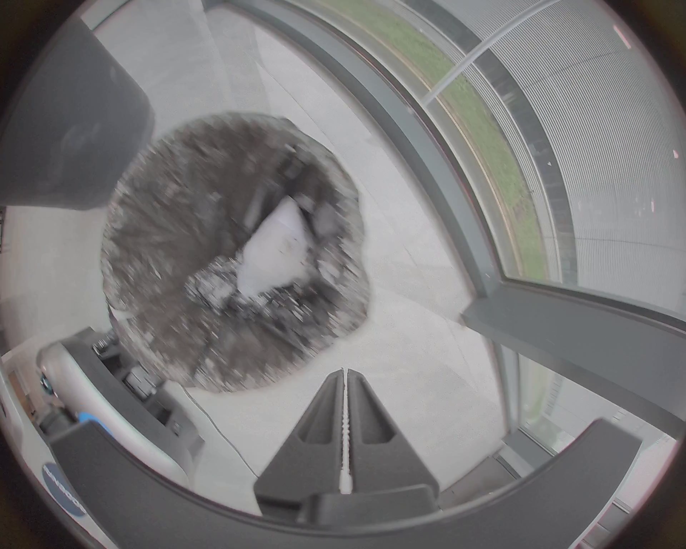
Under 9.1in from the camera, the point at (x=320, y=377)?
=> No.
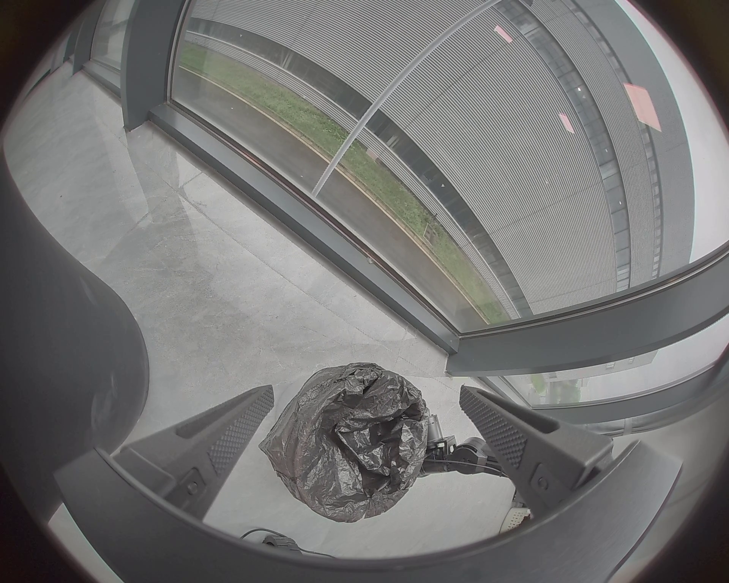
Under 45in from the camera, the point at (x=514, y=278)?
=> Yes.
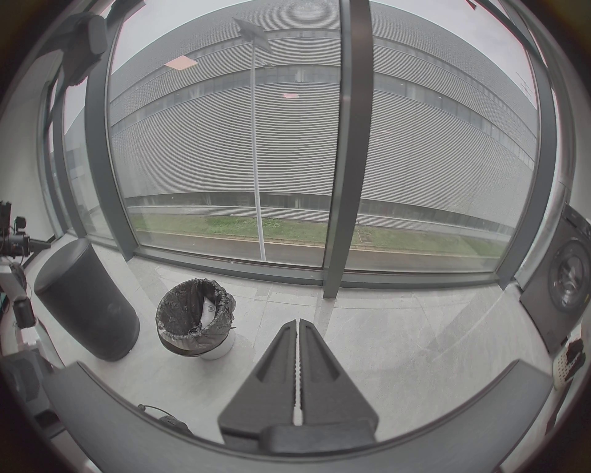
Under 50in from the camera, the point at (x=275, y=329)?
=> Yes.
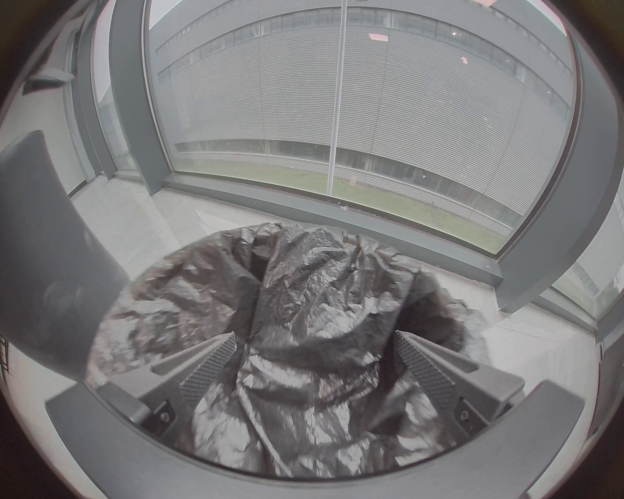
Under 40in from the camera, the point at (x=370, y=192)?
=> Yes.
